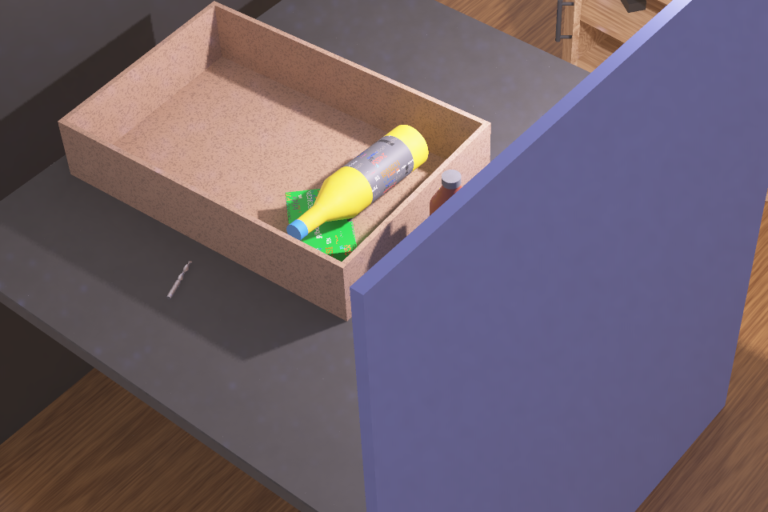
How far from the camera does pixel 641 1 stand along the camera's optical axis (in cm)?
373.9

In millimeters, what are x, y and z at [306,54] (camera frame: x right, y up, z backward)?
(-137, 354, -2701)

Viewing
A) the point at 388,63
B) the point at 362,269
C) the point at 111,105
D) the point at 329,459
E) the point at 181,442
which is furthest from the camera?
the point at 181,442

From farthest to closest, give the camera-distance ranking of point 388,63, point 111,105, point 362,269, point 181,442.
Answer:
point 181,442
point 388,63
point 111,105
point 362,269

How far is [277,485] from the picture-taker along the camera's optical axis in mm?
2185

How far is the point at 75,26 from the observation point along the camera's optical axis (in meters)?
2.75

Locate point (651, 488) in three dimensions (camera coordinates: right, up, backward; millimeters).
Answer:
(517, -449, -2973)

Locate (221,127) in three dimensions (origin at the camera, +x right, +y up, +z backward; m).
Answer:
(-0.288, 0.227, -2.721)

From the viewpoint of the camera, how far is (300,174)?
8.627ft

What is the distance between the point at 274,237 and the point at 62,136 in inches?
18.19

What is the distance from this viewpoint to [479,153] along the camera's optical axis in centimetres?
254.0

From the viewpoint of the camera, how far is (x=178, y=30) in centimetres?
272.9

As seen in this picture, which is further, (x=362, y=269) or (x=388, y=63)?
(x=388, y=63)

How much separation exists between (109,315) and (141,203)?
0.766 feet

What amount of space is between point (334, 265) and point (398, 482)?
0.43m

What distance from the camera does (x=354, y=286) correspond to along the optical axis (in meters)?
1.71

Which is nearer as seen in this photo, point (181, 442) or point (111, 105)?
point (111, 105)

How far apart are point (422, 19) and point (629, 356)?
0.81 meters

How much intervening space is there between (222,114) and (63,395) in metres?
0.81

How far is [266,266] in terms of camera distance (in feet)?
8.01

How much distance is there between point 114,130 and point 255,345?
1.811ft

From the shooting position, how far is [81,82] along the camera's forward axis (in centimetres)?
282.3

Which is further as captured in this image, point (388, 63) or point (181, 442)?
point (181, 442)
